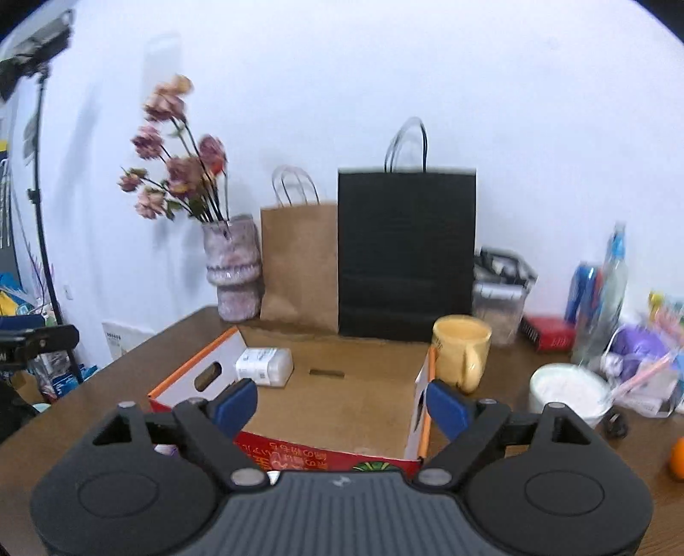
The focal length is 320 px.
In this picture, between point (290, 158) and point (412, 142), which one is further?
point (290, 158)

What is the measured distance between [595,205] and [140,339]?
59.69 inches

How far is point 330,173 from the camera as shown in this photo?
654 millimetres

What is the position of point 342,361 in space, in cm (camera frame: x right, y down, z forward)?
(-0.3, 8.4, 50.2)

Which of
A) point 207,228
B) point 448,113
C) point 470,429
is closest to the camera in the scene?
point 470,429

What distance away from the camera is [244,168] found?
0.708 meters

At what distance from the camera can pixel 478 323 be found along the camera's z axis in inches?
19.60

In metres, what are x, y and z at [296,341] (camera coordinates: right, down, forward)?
(-0.076, 0.053, 0.513)

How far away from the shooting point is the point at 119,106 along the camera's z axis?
0.751 meters

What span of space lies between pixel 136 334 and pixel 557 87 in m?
1.546

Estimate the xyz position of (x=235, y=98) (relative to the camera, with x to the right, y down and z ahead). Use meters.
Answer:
(-0.275, -0.535, 0.645)

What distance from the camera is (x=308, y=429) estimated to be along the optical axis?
1.289 ft

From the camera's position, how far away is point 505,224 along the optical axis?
1.905 feet

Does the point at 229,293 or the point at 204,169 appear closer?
the point at 204,169

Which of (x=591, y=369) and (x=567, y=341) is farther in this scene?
(x=567, y=341)

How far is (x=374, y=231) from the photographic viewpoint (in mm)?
567

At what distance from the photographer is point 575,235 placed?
53.2 cm

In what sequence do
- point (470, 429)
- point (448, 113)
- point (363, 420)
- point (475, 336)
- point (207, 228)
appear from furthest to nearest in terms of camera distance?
1. point (207, 228)
2. point (448, 113)
3. point (475, 336)
4. point (363, 420)
5. point (470, 429)

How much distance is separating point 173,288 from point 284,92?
0.683 m

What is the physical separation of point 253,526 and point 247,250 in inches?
27.86

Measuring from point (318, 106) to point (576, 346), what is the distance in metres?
0.735

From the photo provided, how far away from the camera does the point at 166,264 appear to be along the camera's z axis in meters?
0.904

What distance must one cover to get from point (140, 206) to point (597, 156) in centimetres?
99.5
